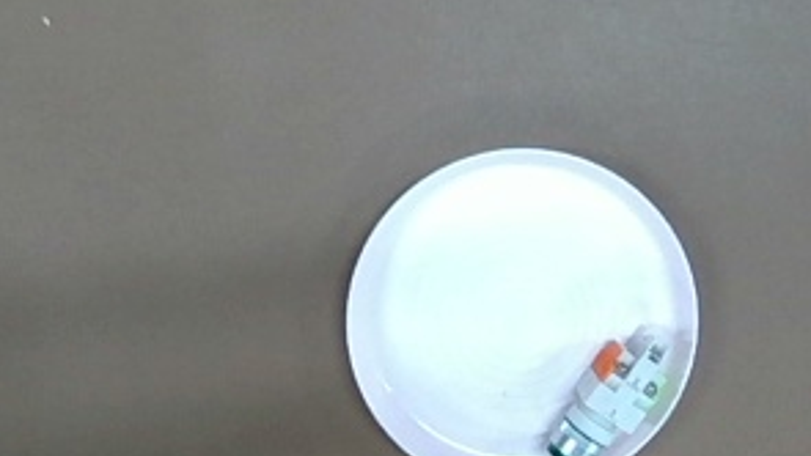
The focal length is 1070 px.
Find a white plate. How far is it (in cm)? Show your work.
Pixel: (523, 256)
Edge pixels: (347, 321), (696, 321)
Span in the image = 696 - 347 = 349 px
Real span ≈ 18.4 cm
Depth = focal length * real span / span in the image = 1070 * 18.4 / 349 = 56.4 cm
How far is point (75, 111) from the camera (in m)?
0.57
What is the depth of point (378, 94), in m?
0.56
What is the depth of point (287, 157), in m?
0.57
